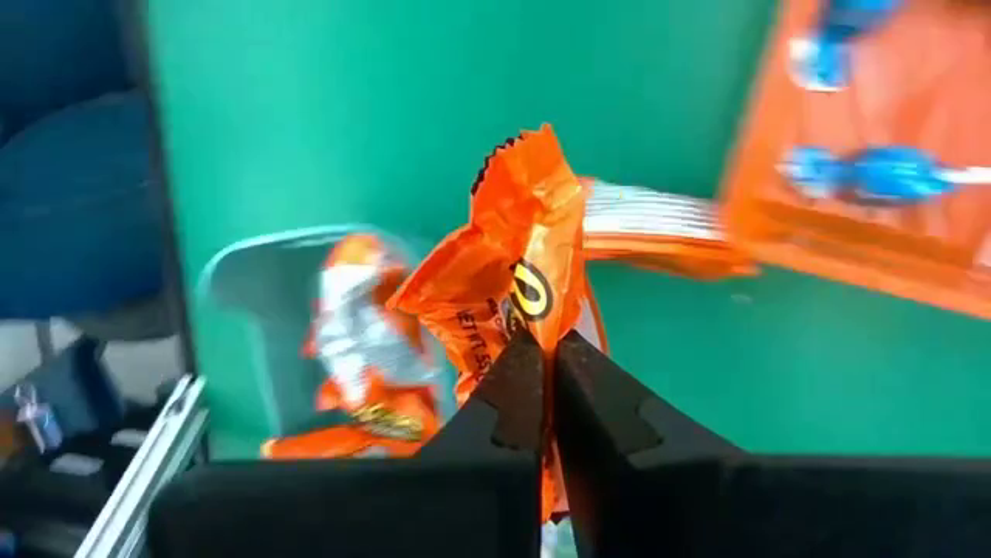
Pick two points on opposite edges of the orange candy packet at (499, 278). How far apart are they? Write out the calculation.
True size ≈ 4.0 cm
Edge pixels: (427, 326), (581, 225)
Apparent size = √((581 - 427)² + (326 - 225)²) = 184 px
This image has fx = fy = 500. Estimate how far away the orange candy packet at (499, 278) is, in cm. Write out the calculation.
Depth = focal length × true size / apparent size = 500 × 4.0 / 184 = 10.9 cm
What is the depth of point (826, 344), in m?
0.186
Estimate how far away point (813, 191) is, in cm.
17.5
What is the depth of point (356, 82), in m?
0.231
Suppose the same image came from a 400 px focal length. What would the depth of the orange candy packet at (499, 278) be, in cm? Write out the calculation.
Depth = focal length × true size / apparent size = 400 × 4.0 / 184 = 8.7 cm
